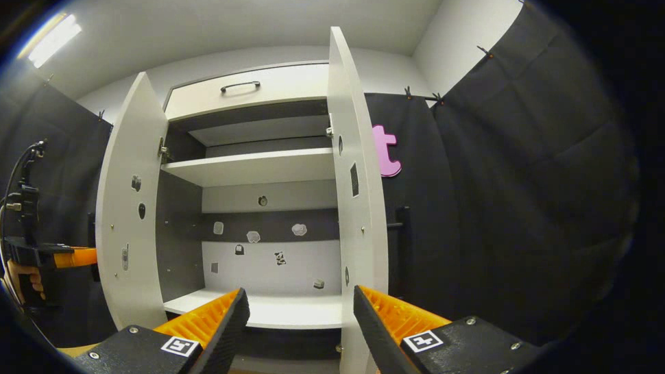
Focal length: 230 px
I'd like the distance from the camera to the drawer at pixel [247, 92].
49.8 cm

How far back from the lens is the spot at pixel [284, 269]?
68.0 cm

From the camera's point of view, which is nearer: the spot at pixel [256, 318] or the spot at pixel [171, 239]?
the spot at pixel [256, 318]

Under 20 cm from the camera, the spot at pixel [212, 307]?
yep

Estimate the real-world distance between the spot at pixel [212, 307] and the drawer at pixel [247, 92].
56.4 cm

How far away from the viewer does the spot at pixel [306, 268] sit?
68.9 cm

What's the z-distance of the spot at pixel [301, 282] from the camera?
67.5 cm

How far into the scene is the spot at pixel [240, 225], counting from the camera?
70.0 cm

